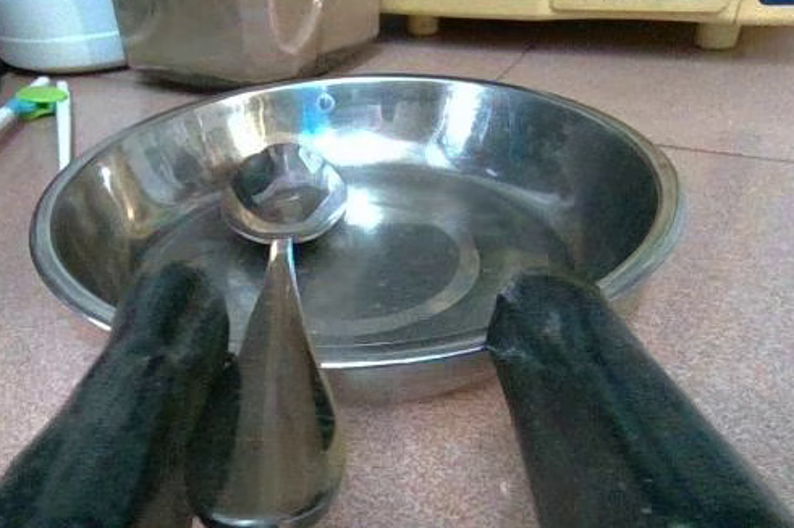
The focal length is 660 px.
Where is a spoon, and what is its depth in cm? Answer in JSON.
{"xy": [277, 188], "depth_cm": 21.5}
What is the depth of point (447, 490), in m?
0.13
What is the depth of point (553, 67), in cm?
33.0
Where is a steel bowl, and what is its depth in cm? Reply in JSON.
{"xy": [479, 180], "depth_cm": 22.0}
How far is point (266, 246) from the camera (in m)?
0.20
